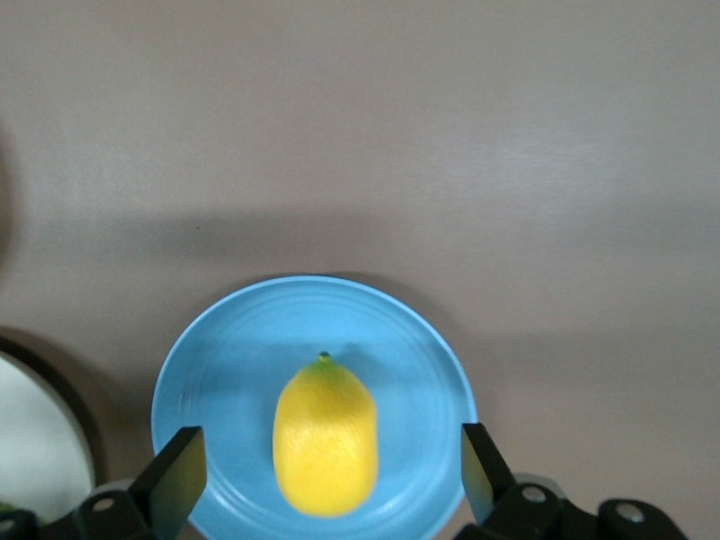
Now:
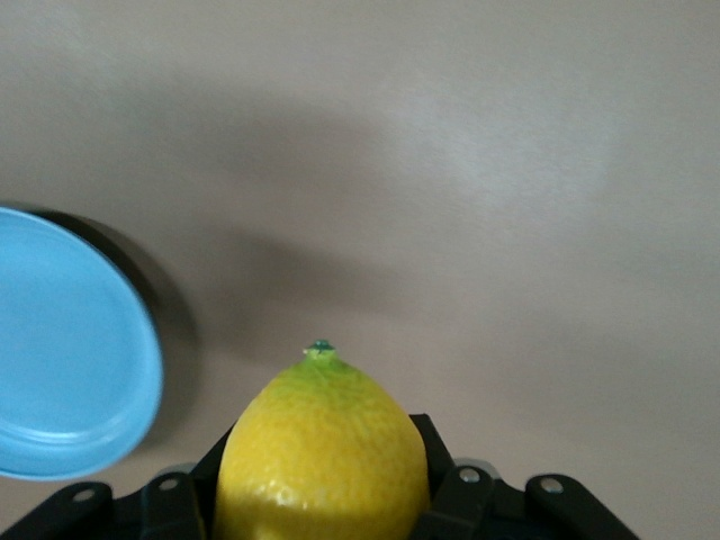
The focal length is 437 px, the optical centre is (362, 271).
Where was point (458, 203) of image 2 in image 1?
out of view
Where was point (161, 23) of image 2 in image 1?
[403, 58]
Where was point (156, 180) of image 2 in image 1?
[421, 213]
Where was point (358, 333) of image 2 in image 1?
[661, 314]
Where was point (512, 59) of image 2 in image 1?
out of view
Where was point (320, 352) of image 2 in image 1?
moved
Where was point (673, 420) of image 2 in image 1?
out of view
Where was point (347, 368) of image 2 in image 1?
moved
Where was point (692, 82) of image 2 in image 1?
out of view
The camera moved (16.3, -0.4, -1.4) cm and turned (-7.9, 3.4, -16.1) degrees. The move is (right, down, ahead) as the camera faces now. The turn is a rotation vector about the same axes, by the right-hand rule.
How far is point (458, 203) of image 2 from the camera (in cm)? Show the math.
Match in image 1: out of view, so can't triangulate
Depth ≈ 27.0 cm
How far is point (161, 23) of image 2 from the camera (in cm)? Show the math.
Match in image 1: (403, 58)
Lens distortion: small
Corrected for the turn = (403, 58) rotated by (7.9, -3.4, 16.1) degrees = (450, -1)
Shift in x = 450 - 161 = 289 px
Pixels from centre = 450 - 362 = 88 px
Depth = (focal length * move right - pixels from centre * move ahead) / shift = (437 * 16.3 - 88 * (-1.4)) / 289 = (7123.1 - (-123.2)) / 289 = 7246.3 / 289 = 25.1 cm
